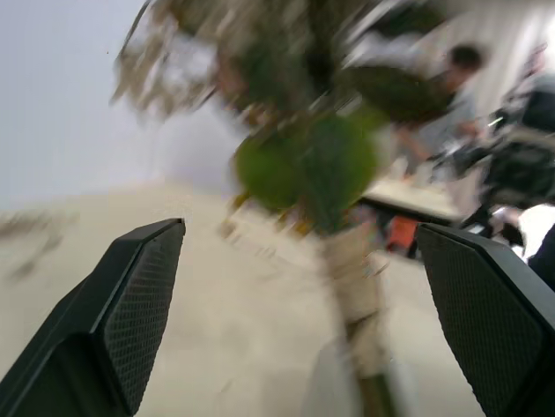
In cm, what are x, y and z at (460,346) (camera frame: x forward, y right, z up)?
(7.9, 4.2, -3.2)

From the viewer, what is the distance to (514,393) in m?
0.063

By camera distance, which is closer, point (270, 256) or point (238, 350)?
point (238, 350)

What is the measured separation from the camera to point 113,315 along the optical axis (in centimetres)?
6.1

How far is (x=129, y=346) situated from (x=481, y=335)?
0.234 ft

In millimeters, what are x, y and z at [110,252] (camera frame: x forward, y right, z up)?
(73, -35, -9)

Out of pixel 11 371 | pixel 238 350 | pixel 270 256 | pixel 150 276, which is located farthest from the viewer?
pixel 270 256

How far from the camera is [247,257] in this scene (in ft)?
1.788

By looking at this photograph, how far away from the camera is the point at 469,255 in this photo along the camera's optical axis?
7.7 cm

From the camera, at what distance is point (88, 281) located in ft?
0.217

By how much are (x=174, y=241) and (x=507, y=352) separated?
80 millimetres

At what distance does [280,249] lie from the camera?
59.5 centimetres

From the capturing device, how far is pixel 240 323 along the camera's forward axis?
0.386 meters

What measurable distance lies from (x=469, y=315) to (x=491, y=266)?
0.043 feet

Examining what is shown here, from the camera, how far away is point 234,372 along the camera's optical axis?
0.313 meters

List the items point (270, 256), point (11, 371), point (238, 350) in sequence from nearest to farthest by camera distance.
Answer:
1. point (11, 371)
2. point (238, 350)
3. point (270, 256)

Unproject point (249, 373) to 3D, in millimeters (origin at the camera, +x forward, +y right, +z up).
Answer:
(316, -25, -151)

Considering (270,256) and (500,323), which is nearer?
(500,323)

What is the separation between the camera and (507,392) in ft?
0.210

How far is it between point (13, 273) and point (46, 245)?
0.070m

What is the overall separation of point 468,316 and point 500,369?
0.013m

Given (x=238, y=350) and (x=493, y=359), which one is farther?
(x=238, y=350)
